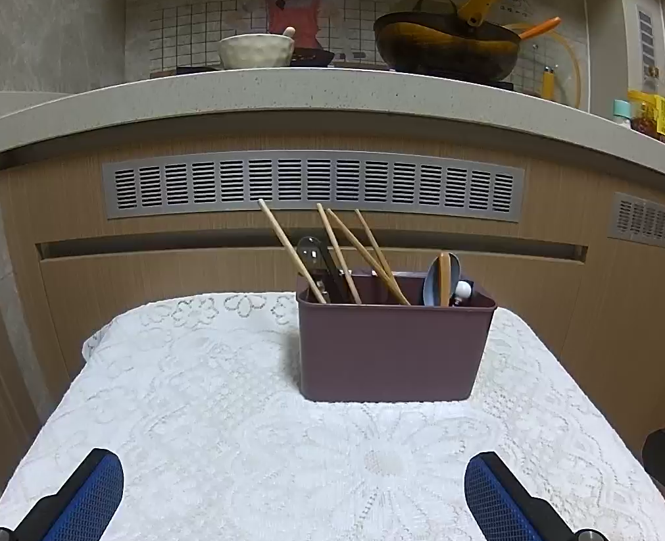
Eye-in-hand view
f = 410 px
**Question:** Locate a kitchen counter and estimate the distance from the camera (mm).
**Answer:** (291, 98), 468 mm

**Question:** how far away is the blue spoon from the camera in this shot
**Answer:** About 415 mm from the camera.

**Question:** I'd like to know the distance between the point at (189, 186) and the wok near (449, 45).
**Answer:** roughly 516 mm

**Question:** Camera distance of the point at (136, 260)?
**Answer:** The camera is 542 mm from the point at (136, 260).

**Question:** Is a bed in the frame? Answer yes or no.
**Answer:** No

